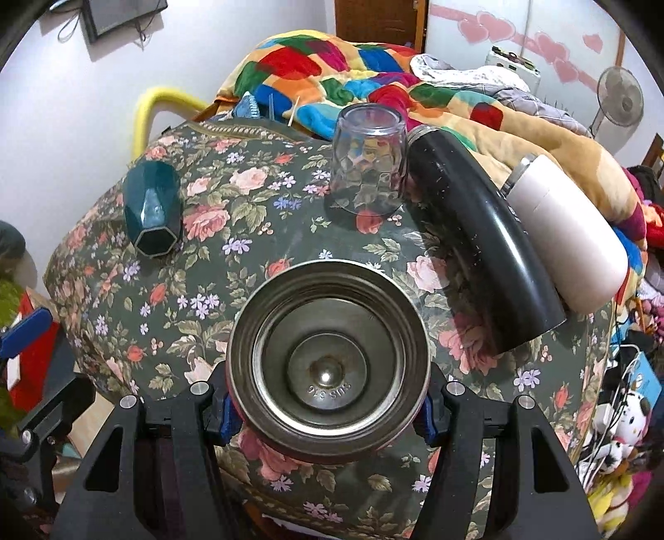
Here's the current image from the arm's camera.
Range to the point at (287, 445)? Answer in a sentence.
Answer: Seen from the camera, the point at (287, 445) lies at a depth of 0.062 m.
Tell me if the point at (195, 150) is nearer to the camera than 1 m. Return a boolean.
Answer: True
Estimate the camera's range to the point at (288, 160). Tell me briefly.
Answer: The camera depth at the point at (288, 160) is 0.280 m.
